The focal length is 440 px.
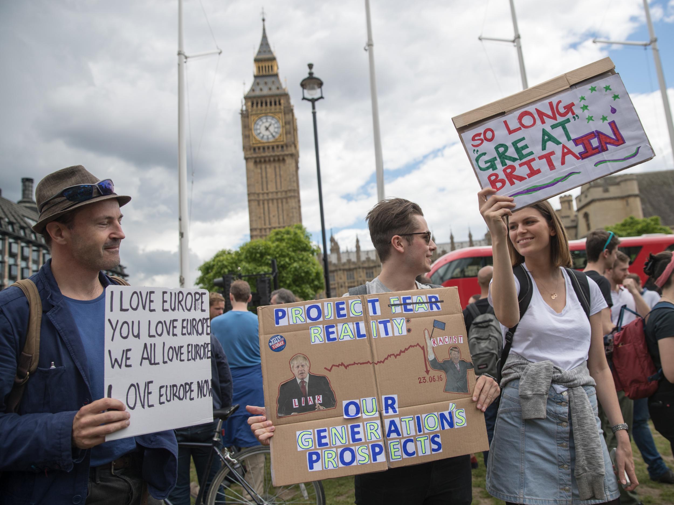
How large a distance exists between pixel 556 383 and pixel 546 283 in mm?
511

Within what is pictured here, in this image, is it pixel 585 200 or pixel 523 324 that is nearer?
pixel 523 324

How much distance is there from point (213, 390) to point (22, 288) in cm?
277

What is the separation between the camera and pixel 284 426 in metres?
1.82

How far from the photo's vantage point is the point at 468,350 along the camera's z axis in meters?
2.04

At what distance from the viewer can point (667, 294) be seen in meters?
3.06

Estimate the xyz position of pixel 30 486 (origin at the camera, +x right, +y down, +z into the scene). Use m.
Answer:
(-1.18, 0.90, 1.70)

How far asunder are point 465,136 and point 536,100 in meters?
0.38

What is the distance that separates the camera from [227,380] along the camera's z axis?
4465 millimetres

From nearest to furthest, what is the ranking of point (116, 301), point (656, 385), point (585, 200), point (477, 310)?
point (116, 301)
point (656, 385)
point (477, 310)
point (585, 200)

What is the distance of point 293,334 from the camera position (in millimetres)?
1919

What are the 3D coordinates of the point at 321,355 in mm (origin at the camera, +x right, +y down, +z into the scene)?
(-67, 446, 1917)

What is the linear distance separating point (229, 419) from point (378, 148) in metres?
9.15

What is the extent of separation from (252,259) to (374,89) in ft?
123

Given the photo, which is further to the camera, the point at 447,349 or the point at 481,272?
the point at 481,272

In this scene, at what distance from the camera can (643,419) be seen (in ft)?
16.0

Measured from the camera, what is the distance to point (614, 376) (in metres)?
3.48

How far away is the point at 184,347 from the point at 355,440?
89cm

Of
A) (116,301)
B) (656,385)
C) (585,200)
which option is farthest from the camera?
(585,200)

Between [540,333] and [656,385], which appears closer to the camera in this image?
[540,333]

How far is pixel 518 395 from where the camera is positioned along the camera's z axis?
2.06 m

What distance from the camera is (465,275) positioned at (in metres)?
18.4

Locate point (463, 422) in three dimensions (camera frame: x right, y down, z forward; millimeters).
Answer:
(559, 754, 1961)
